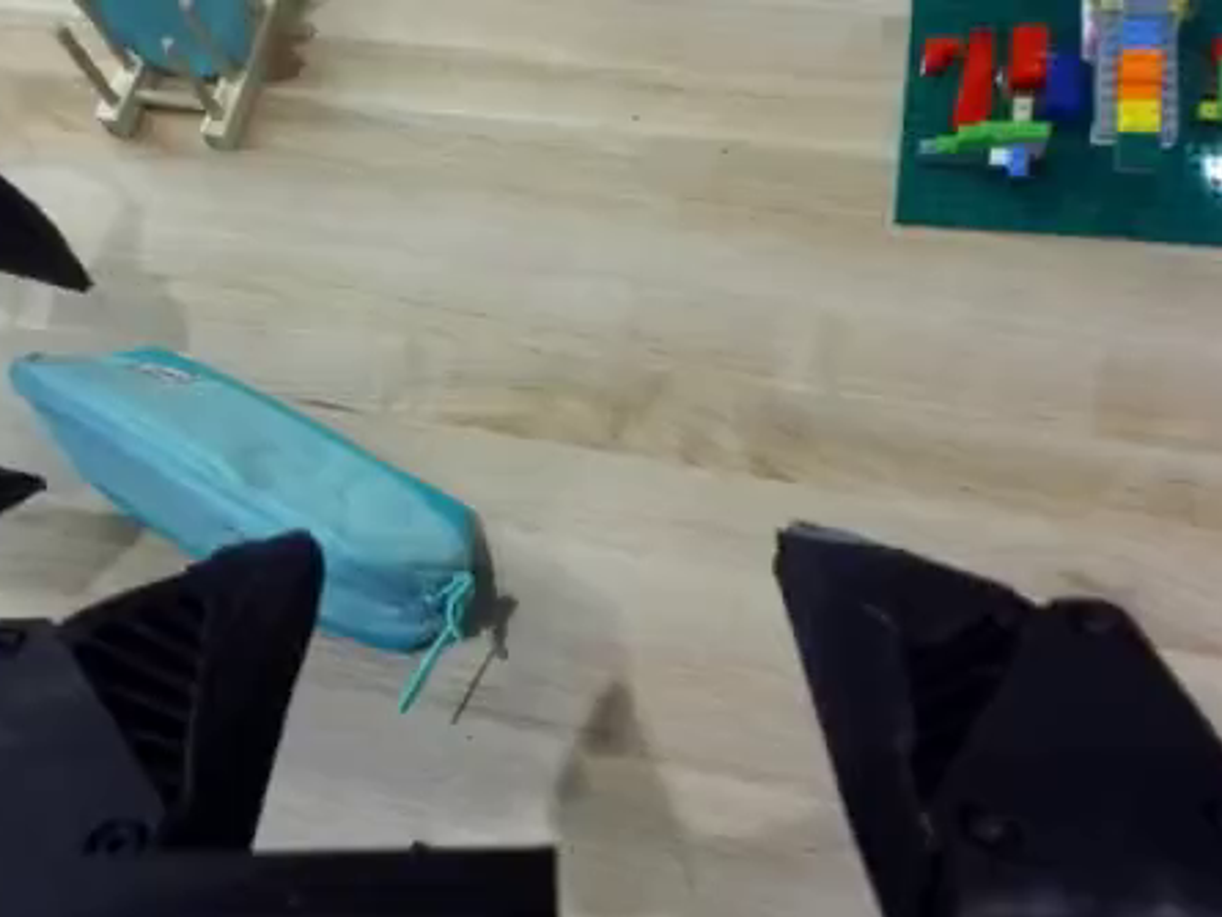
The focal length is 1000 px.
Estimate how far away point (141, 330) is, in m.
0.548
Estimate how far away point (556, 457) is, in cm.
48.7
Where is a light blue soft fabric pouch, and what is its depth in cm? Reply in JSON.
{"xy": [229, 470], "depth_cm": 41.5}
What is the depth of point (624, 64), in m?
0.557
